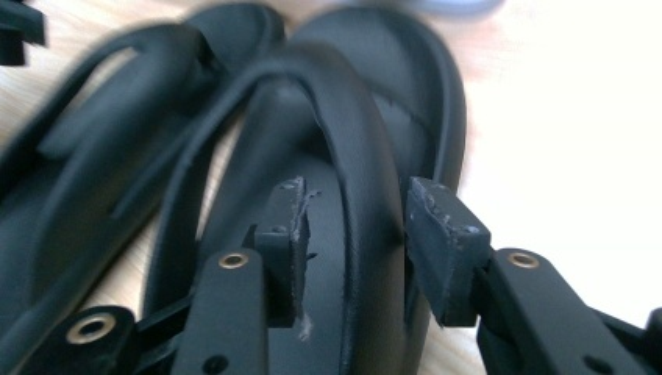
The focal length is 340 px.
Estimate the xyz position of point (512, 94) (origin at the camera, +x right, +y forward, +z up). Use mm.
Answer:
(90, 165, 45)

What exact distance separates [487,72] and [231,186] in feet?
0.488

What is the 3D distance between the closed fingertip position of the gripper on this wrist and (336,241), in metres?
0.050

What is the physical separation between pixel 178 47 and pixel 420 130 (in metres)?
0.133

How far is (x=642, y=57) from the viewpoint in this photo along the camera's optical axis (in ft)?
0.506

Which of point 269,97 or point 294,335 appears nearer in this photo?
point 294,335

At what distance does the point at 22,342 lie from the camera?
0.161 metres

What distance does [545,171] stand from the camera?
0.146 m

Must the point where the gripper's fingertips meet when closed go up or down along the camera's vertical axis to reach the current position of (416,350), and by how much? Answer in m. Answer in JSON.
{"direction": "down", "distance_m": 0.046}

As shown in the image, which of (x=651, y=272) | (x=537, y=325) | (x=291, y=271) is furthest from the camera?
(x=651, y=272)

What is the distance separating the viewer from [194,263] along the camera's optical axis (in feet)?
0.575

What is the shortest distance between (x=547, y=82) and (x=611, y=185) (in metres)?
0.057

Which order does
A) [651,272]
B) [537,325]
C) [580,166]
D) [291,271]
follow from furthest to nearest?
[580,166] → [651,272] → [291,271] → [537,325]

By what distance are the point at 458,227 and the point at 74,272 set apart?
19.1cm

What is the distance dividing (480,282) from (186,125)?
0.176 m

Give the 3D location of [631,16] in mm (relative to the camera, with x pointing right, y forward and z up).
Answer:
(146, 164, 83)

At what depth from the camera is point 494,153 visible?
0.512 feet

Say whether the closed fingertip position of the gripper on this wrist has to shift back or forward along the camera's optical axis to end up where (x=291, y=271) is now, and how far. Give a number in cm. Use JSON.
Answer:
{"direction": "back", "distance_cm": 3.9}

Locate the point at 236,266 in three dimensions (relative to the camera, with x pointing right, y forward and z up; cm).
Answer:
(-1.9, 6.8, -1.6)

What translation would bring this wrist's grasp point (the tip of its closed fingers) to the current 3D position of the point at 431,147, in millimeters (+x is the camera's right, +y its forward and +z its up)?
(37, 42, 24)

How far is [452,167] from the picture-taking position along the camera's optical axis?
14.1 centimetres

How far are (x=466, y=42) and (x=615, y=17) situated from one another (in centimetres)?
6.9

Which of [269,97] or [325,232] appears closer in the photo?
[325,232]

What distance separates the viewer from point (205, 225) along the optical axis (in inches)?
7.26

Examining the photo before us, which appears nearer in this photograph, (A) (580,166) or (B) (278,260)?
(B) (278,260)

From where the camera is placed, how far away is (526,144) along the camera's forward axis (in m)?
0.153

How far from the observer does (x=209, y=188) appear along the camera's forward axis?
196mm
